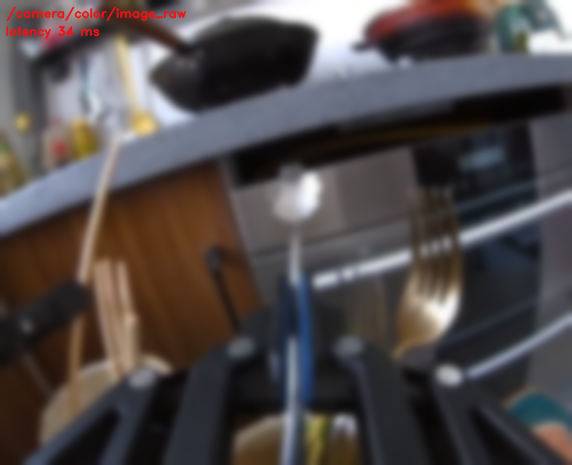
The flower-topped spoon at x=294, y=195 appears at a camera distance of 6 inches.
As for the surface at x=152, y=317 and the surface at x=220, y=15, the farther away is the surface at x=220, y=15.
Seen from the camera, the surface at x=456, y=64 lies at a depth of 10 inches.
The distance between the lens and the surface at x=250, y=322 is 4 inches.
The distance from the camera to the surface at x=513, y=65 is 10 inches.
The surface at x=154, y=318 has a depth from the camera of 15 inches.
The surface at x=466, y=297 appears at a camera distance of 15 inches.
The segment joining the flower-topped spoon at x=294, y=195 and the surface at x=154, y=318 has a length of 12 inches.
